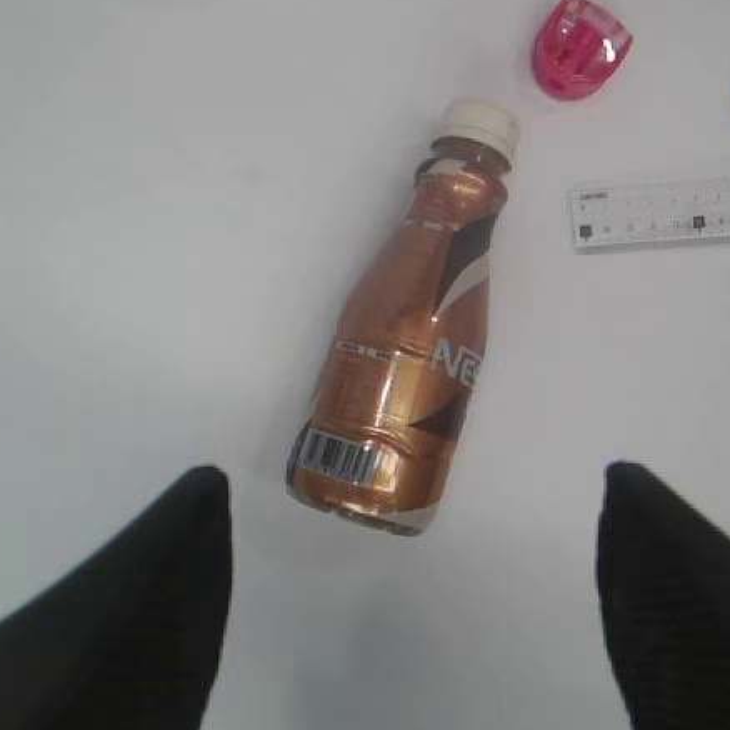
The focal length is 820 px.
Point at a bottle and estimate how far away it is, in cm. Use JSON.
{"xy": [375, 444], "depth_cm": 27.8}
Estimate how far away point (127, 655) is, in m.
0.080
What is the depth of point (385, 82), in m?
0.354
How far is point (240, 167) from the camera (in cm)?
34.1
